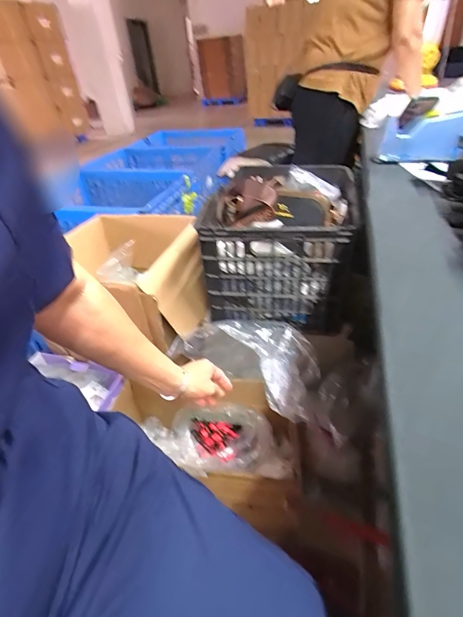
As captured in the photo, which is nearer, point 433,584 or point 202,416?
point 433,584

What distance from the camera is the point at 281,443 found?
35.54 inches

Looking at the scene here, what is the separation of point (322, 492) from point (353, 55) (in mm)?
1405

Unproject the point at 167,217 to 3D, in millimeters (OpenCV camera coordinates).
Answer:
(-211, -299, 1050)

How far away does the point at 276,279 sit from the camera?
714 mm

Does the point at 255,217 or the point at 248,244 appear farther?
the point at 255,217

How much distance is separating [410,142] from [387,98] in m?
0.615

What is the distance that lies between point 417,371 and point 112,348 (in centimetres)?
46.7

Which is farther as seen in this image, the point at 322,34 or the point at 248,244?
the point at 322,34

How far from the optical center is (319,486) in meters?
0.846

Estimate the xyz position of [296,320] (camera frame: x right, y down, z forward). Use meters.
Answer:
(0.159, 0.029, 0.782)

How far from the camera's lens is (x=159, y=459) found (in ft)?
1.051

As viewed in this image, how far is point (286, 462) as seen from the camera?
76.8 centimetres

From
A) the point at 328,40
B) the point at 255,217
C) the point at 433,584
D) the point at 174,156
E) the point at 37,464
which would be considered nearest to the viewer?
the point at 37,464

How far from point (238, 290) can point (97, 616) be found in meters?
0.593

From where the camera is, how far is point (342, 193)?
877mm

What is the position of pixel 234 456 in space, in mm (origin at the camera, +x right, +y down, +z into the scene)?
(7, 347, 746)

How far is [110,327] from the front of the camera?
39.4cm

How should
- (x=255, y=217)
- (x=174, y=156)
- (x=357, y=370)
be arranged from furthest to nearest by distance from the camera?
1. (x=174, y=156)
2. (x=357, y=370)
3. (x=255, y=217)

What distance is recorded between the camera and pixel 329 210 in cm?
71.1

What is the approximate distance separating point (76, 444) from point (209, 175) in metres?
1.993

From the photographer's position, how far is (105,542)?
0.857 feet

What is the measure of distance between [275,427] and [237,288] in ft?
1.453
